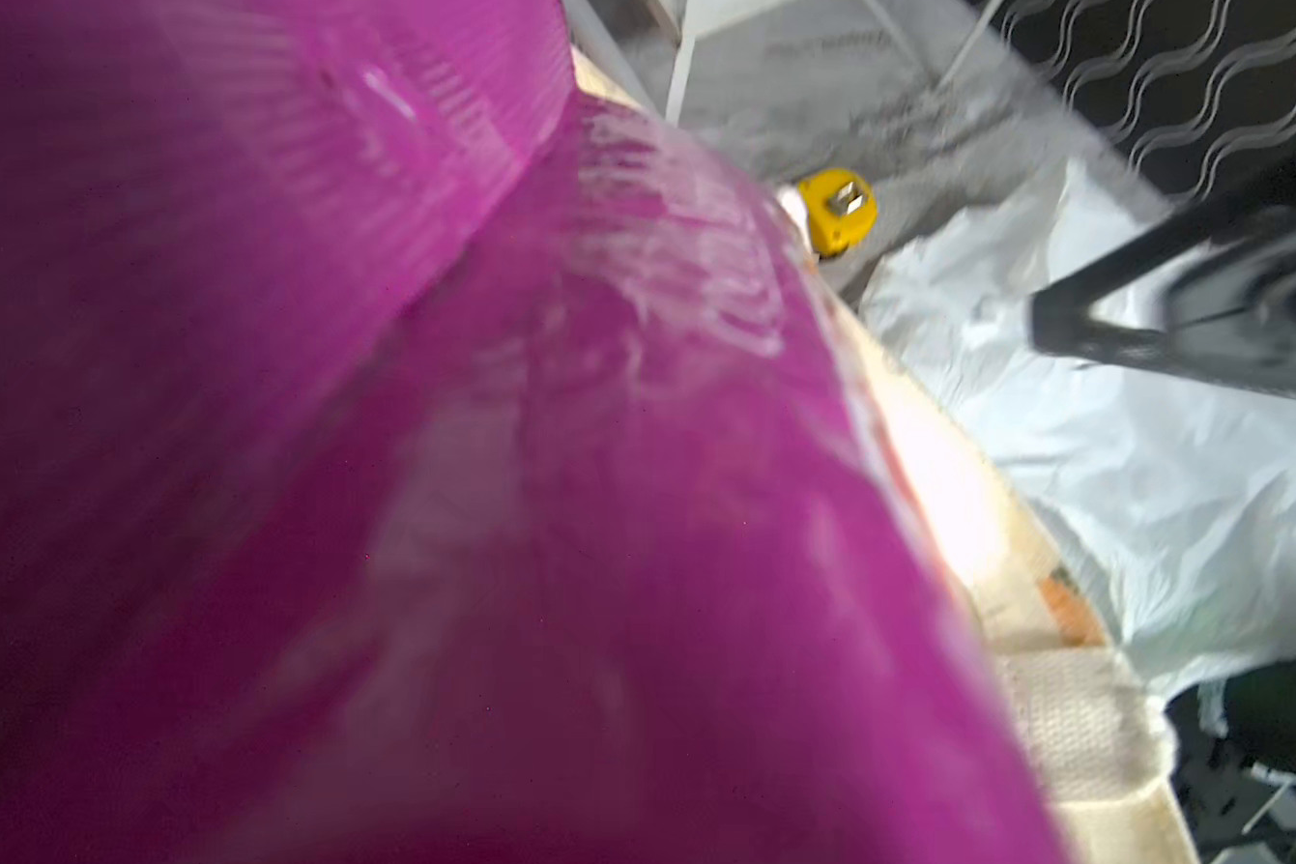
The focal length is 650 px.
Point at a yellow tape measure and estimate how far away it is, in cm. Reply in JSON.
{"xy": [832, 201], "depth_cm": 49.4}
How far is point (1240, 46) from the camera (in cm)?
48.5
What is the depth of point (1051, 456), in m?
0.472
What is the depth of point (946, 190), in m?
0.527
